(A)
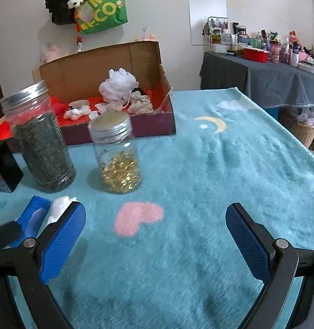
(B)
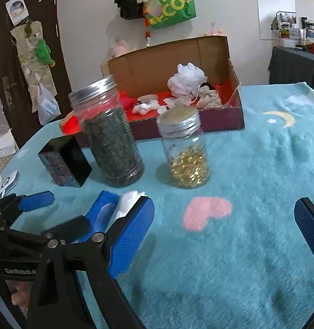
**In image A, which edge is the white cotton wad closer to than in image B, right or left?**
left

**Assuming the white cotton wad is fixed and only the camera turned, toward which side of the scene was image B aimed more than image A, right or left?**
left

